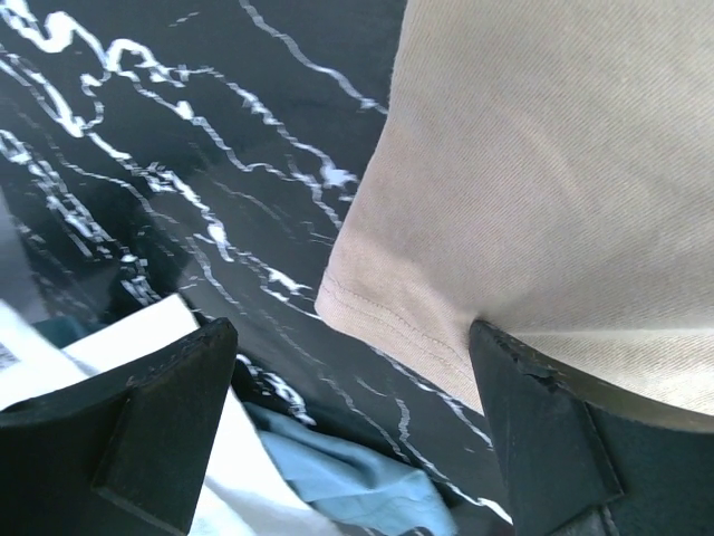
Operator: Tell me if pixel (x=491, y=223) is beyond 20 cm from the camera.
Robot: nope
Operator: What depth would a depth sensor at the camera report for pixel (x=588, y=284)? (in centimeters)
Robot: roughly 11.3 cm
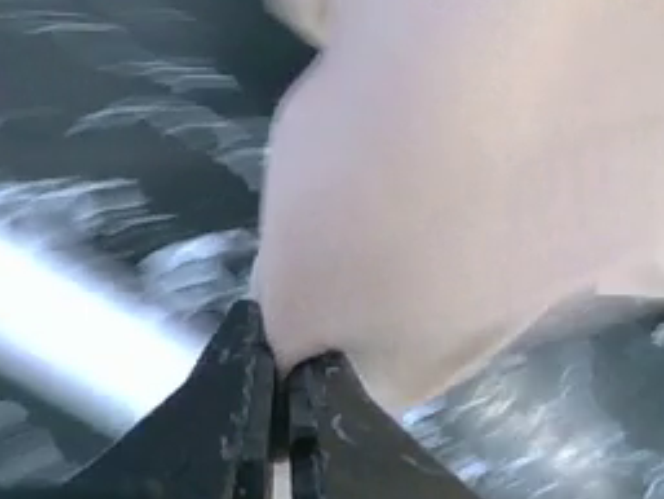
Operator: Tell me if pixel (x=613, y=427) is beyond 20 cm from the camera.
Robot: yep
Operator: What depth would a depth sensor at the camera report for pixel (x=189, y=458)? (in centimeters)
Robot: roughly 8.8 cm
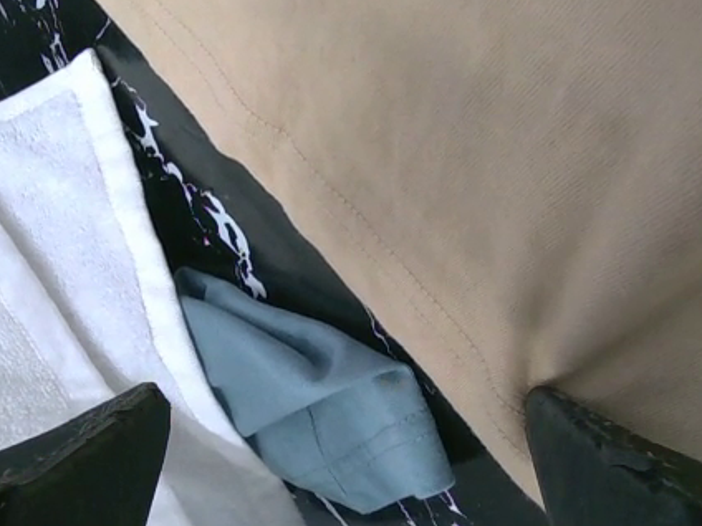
Operator: Tell me if pixel (x=298, y=0) is beyond 10 cm from the camera.
Robot: yep
Operator: What depth would a depth sensor at the camera report for pixel (x=658, y=128)? (in centimeters)
Robot: roughly 9.8 cm
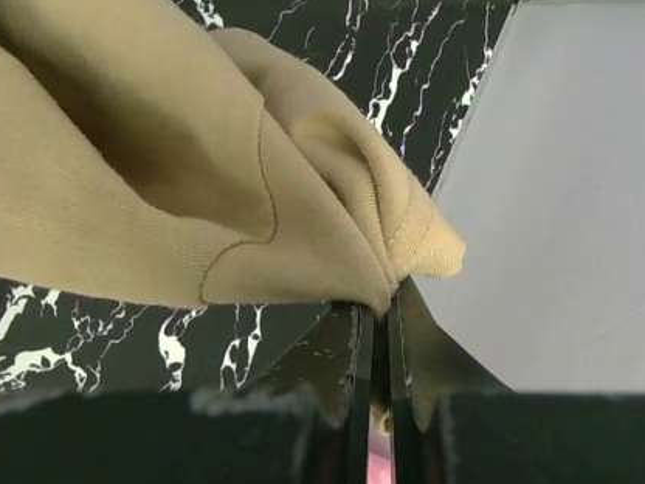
Operator: Tell me if pixel (x=524, y=383) is beyond 4 cm from the camera.
Robot: yep
Operator: What depth would a depth sensor at the camera report for pixel (x=469, y=221)? (in centimeters)
Robot: roughly 57.8 cm
